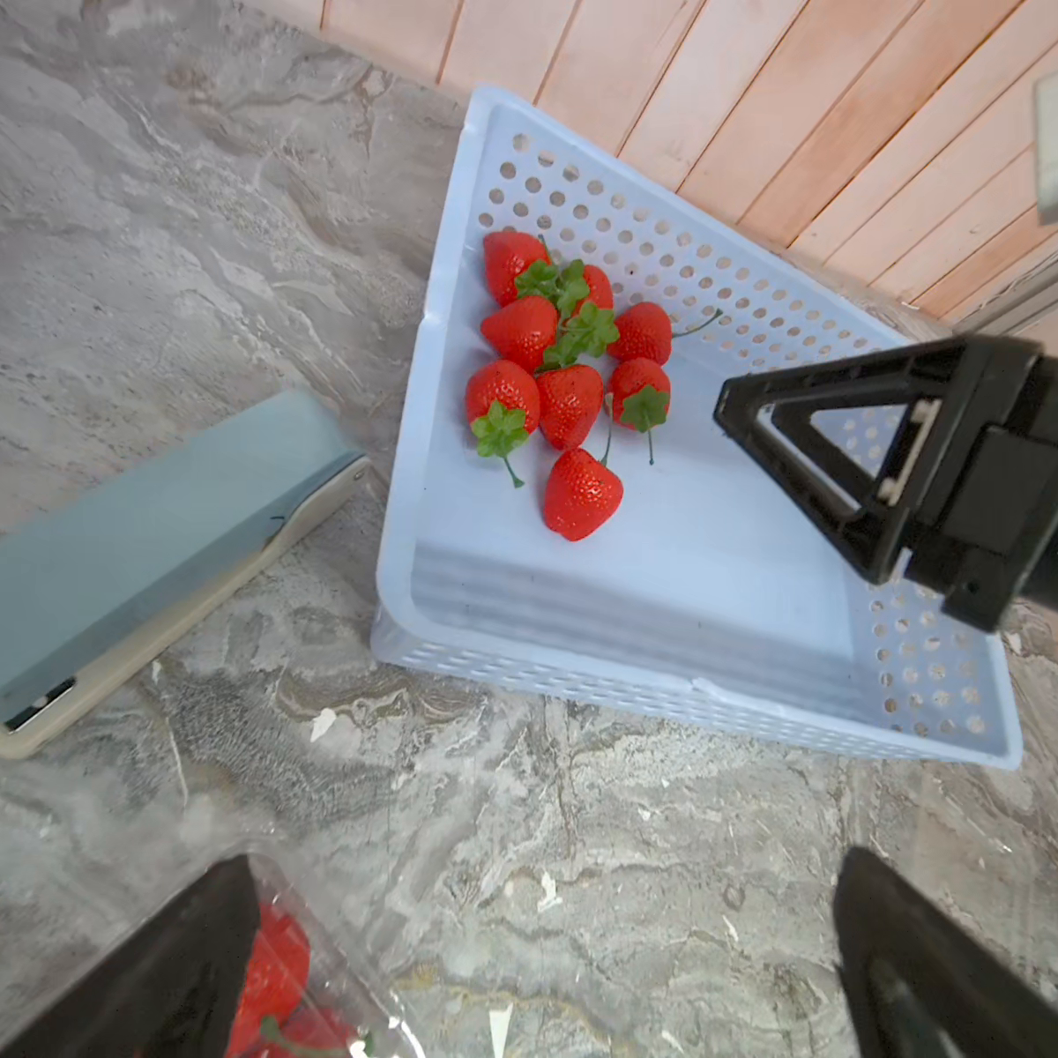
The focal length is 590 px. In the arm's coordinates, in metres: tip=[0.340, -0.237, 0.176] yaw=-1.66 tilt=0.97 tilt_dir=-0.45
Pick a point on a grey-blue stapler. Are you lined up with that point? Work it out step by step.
Grey-blue stapler: pixel (115, 569)
Going straight down, the gripper lands at: (351, 845)
Gap right in the picture ≈ -0.085 m
Gap up in the picture ≈ 0.069 m
Picture right, in the arm's axes = (cos(yaw), sin(yaw)) = (cos(-1.66), sin(-1.66)) = (-0.089, -0.996)
Picture up, in the arm's axes = (-sin(yaw), cos(yaw)) = (0.996, -0.089)
Move = gap right × picture right + gap up × picture up = -0.085 × (-0.089, -0.996) + 0.069 × (0.996, -0.089) = (0.076, 0.079) m
Goal = tip + move = (0.340, -0.237) + (0.076, 0.079) = (0.416, -0.158) m
Distance to move = √(0.076² + 0.079²) = 0.110 m
Lined up (within 0.02 m)? 0.110 ≥ 0.02, so no
